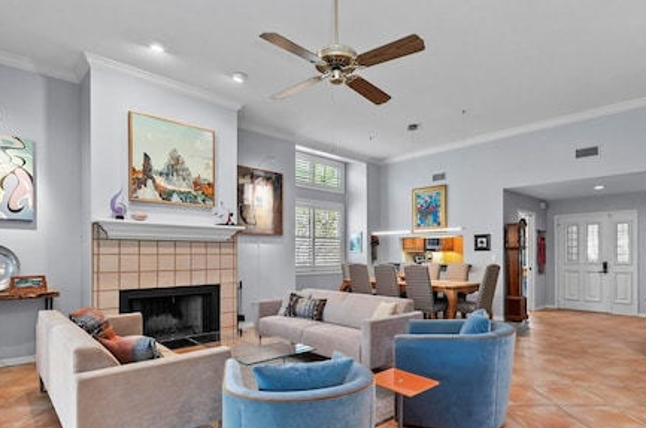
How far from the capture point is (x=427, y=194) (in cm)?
819

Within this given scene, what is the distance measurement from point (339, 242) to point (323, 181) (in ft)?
4.50

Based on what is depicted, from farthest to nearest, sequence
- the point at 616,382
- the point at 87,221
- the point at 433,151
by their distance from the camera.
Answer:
the point at 433,151 > the point at 87,221 > the point at 616,382

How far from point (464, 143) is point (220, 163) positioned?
4.65 m

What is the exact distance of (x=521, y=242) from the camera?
271 inches

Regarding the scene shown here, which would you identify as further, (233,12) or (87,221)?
(87,221)

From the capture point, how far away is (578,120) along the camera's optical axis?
6229 millimetres

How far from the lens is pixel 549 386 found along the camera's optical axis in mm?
3387

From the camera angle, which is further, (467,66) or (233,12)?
(467,66)

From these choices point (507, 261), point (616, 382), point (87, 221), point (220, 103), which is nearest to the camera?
point (616, 382)

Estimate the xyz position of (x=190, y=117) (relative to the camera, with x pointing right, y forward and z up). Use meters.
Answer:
(-1.68, 5.29, 1.20)

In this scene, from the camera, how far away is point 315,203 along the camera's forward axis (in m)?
8.40

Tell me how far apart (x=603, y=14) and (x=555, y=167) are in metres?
3.14

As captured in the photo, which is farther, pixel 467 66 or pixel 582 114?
pixel 582 114

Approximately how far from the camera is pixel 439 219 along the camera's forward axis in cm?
789

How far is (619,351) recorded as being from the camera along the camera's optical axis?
463cm

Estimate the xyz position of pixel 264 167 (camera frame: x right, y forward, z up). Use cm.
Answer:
(-96, 685, 74)

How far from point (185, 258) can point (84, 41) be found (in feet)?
8.30

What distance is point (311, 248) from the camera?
8.21m

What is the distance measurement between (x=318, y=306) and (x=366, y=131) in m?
3.69

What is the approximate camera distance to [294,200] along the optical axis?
725 cm

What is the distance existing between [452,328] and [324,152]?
18.7 ft

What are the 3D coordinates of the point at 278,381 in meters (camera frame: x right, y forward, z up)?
(-0.18, 1.55, -0.67)
